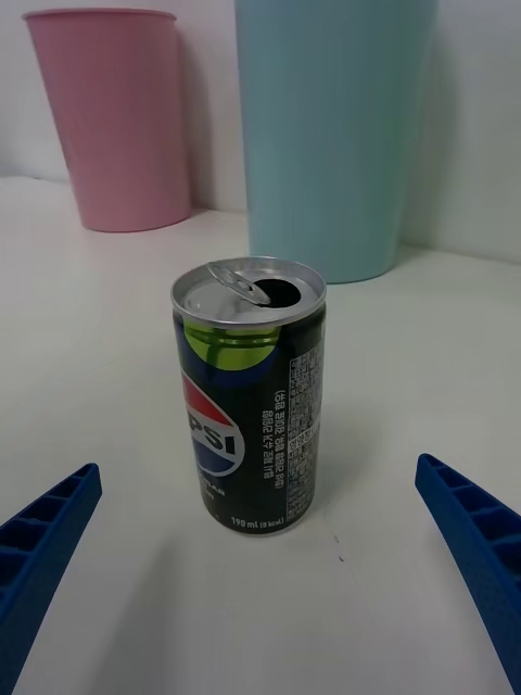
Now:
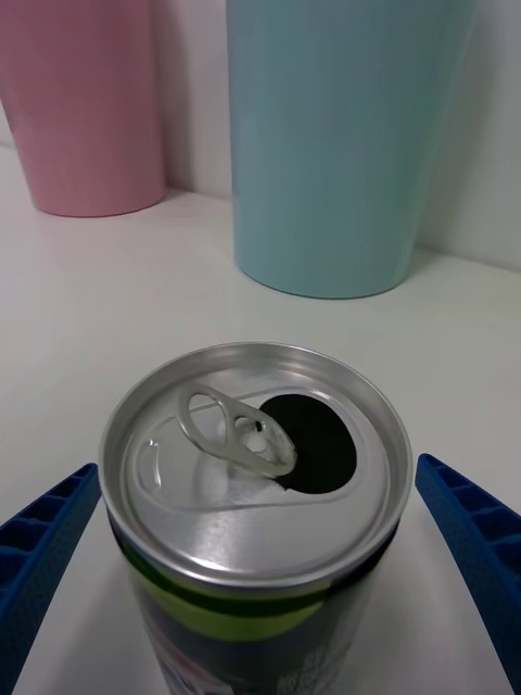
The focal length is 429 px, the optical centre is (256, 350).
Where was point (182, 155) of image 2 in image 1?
[204, 179]
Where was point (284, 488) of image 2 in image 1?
[262, 307]
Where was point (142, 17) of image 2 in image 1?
[171, 71]
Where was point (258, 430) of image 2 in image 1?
[250, 290]
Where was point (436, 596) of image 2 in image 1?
[390, 458]
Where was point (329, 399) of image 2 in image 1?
[288, 279]
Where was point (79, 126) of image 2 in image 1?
[121, 158]
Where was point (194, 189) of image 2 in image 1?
[216, 207]
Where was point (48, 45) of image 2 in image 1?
[99, 97]
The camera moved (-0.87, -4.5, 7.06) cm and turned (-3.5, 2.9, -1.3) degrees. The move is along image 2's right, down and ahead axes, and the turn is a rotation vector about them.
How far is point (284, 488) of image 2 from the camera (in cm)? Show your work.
Match in image 1: (262, 307)
Lens distortion: small
With the camera's turn undone = (262, 307) rotated by (3.5, -2.9, 1.3) degrees = (242, 280)
Disparity in y = 280 - 488 = -208 px
Pixels from centre = 280 - 350 = -70 px
Depth = (focal length * move down - pixels from centre * move ahead) / disparity = (429 * (-4.5) - (-70) * 7.06) / (-208) = (-1930.5 - (-494.2)) / (-208) = -1436.3 / (-208) = 6.9 cm
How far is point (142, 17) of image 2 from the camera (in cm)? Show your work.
Match in image 1: (171, 71)
Lens distortion: too large to triangulate
Depth ≈ 39.6 cm
